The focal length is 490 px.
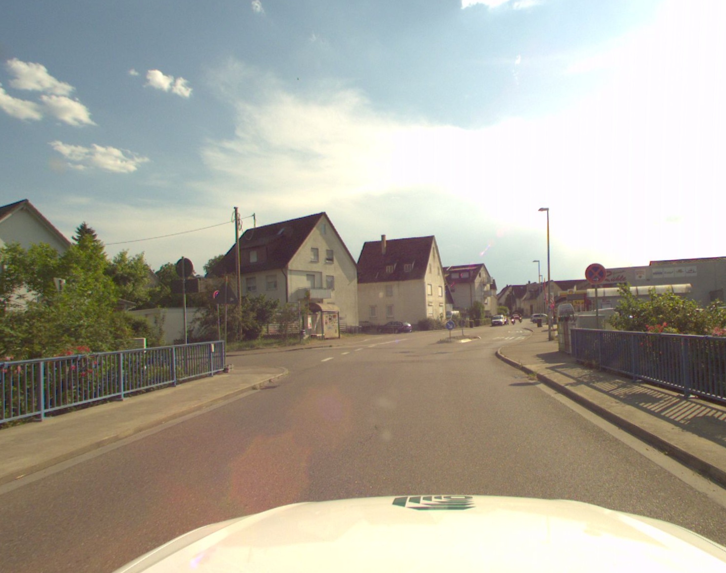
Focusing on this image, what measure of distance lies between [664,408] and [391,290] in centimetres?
5842

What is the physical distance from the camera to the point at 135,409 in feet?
30.6

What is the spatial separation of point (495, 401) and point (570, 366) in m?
4.80

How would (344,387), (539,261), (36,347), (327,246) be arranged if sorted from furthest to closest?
(539,261) → (327,246) → (36,347) → (344,387)

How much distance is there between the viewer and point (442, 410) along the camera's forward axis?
758 centimetres

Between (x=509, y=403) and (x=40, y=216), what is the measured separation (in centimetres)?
3745

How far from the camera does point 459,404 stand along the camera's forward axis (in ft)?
26.7

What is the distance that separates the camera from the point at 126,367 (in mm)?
10992

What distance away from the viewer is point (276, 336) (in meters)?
38.5

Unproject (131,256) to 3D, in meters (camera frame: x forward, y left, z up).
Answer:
(48.22, 20.75, 2.60)

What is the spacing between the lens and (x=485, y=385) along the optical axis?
10.2m

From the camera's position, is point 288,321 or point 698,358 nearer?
point 698,358

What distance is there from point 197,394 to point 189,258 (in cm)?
547

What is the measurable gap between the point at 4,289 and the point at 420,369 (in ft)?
105

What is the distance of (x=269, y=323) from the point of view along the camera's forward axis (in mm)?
36551

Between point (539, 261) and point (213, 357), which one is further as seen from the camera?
point (539, 261)

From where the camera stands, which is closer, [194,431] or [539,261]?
[194,431]

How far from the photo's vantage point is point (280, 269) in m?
46.8

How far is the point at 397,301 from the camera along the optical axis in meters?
64.2

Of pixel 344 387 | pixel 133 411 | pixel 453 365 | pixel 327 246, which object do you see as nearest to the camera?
pixel 133 411

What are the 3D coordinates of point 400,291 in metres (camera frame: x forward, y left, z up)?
(64.05, -5.27, -0.65)

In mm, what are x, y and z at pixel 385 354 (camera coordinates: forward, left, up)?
(21994, -1141, -3020)

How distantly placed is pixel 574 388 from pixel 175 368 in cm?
958
